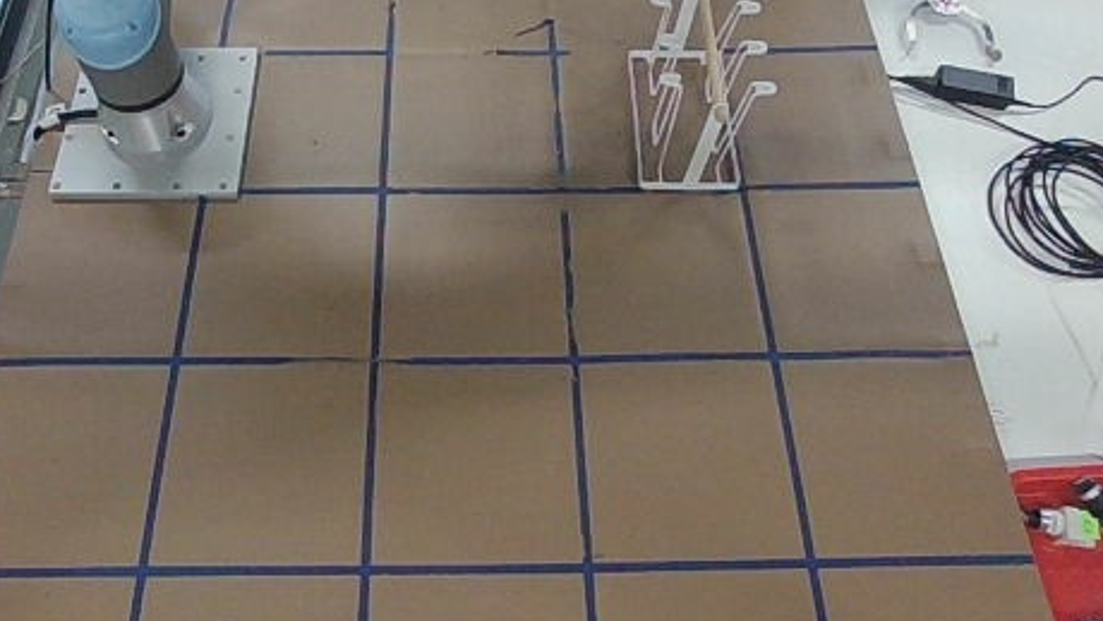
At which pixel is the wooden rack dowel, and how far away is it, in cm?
(718, 111), 103.1 cm
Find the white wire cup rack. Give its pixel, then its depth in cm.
(686, 118), 122.3 cm
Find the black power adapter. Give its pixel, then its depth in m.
(984, 87), 1.332 m
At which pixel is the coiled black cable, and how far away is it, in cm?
(1073, 207), 123.5 cm
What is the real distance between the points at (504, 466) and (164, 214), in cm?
55.1
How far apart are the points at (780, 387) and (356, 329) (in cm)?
50.9
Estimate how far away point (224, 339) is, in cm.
108.0
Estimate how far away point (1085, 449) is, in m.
1.073
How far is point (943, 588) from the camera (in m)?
0.928
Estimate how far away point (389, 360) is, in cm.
106.1
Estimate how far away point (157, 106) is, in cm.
113.7
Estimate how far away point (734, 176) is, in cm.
118.1
